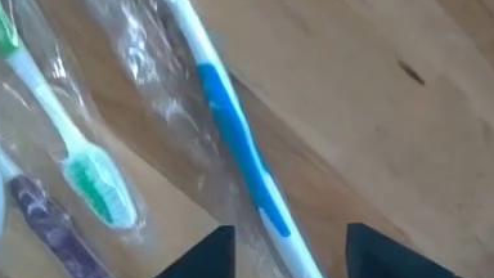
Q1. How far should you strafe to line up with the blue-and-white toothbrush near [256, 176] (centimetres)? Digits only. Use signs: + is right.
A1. -1.1

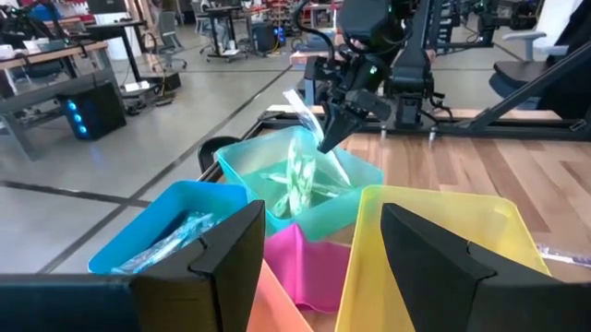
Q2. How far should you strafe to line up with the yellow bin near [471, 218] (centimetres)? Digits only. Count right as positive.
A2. 22.6

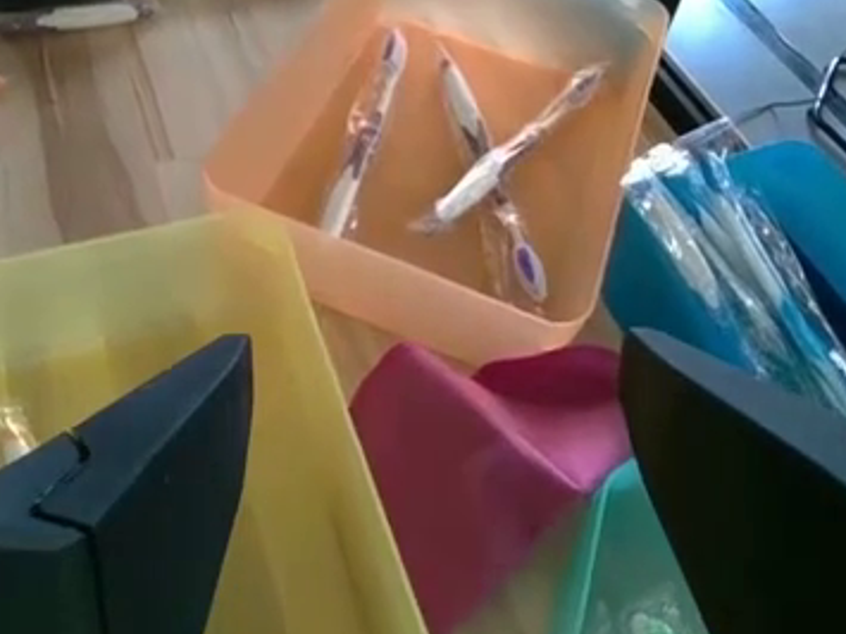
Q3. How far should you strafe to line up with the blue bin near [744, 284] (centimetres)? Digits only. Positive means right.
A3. 15.8

